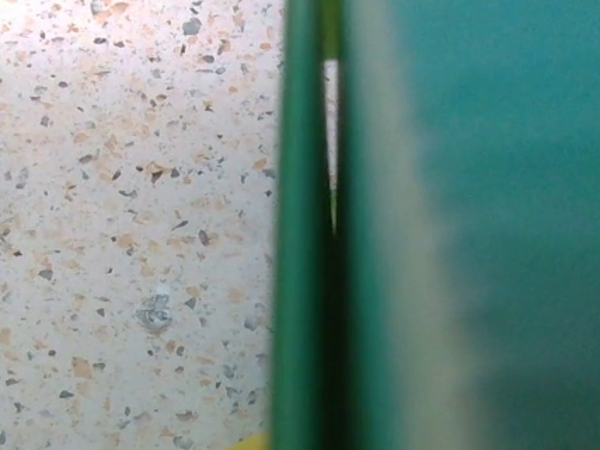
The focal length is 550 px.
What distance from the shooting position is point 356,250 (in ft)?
0.388

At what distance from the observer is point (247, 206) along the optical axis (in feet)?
0.419

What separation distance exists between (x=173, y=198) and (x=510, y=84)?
88 mm

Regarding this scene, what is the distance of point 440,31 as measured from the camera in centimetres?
14.3

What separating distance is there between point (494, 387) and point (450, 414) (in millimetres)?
11

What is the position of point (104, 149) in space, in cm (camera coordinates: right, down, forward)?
(-4.5, -1.7, 13.1)

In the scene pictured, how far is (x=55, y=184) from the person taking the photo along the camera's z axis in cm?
12.9

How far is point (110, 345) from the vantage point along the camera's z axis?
119mm

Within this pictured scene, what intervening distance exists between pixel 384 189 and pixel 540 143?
0.135 feet

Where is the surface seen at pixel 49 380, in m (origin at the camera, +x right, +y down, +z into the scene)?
(-0.053, 0.033, 0.117)

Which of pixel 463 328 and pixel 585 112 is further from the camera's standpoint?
pixel 585 112

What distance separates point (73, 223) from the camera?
12.7cm

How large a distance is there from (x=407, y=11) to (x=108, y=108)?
0.262 ft

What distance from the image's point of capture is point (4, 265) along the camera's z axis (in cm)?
12.4

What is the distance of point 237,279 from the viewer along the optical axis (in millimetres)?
123

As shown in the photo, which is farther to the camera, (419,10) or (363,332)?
(419,10)

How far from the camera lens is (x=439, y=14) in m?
0.145

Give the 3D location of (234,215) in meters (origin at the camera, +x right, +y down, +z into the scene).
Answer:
(-0.015, -0.002, 0.127)

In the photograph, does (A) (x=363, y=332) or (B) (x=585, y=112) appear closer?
(A) (x=363, y=332)

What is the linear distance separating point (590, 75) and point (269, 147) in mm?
85

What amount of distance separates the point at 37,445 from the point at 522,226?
11.5 cm
